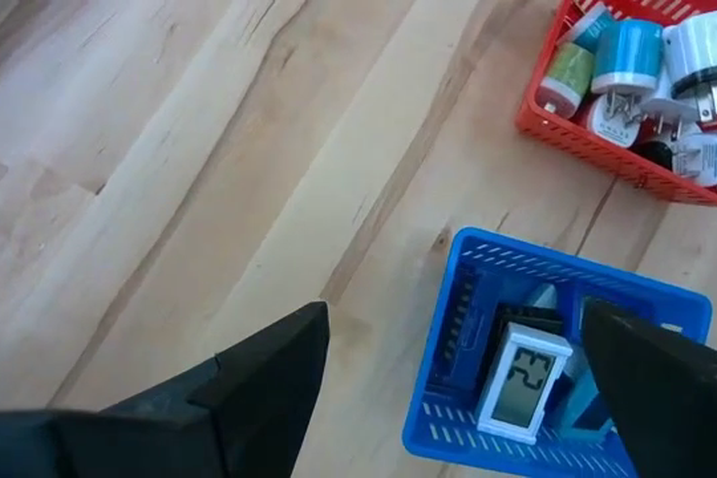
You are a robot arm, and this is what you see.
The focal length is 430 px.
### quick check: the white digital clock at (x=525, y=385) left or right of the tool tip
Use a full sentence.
The lateral correction needed for the white digital clock at (x=525, y=385) is to the right.

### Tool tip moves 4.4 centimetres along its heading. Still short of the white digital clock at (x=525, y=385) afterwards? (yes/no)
Yes

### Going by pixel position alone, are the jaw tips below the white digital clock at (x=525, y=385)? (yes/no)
No.

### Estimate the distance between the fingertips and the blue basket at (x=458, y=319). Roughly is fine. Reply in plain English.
Distance from the fingertips to the blue basket at (x=458, y=319): 11 centimetres.

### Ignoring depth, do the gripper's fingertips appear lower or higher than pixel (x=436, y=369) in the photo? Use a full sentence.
The gripper's fingertips are higher in the photo.

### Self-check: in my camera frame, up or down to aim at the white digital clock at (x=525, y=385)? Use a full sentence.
To aim directly at the white digital clock at (x=525, y=385), the end effector must shift, in its own camera frame, down.

